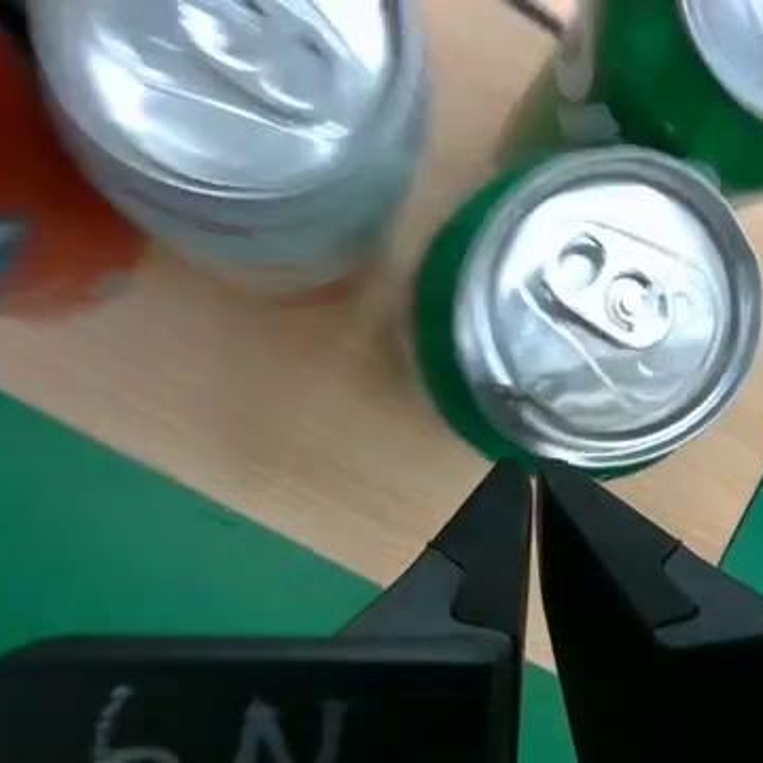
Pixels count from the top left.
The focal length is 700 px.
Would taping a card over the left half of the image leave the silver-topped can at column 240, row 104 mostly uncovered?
no
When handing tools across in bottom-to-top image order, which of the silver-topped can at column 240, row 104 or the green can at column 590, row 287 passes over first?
the green can
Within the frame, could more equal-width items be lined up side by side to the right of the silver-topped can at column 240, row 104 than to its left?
yes
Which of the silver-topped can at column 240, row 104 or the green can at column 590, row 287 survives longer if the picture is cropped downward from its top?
the green can
